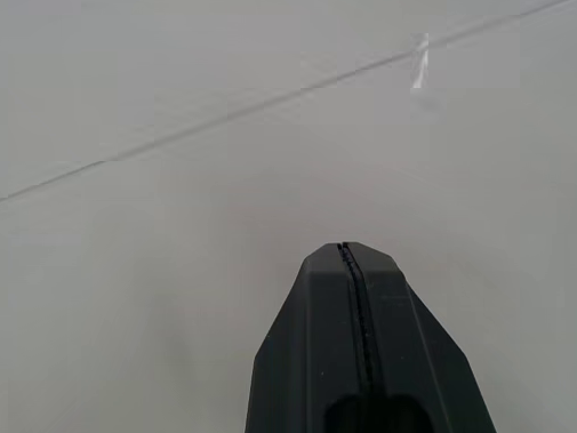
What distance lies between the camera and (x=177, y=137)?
215 millimetres

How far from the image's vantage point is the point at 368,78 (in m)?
0.23

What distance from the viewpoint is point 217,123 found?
0.22m

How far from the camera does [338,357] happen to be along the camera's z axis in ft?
0.20

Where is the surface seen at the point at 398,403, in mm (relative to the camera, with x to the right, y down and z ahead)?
(14, 24, 57)

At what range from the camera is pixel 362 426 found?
59 millimetres

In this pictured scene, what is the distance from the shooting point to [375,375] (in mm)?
59

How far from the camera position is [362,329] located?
0.07 metres

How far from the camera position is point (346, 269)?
0.257 ft

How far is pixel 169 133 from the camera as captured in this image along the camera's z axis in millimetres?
218
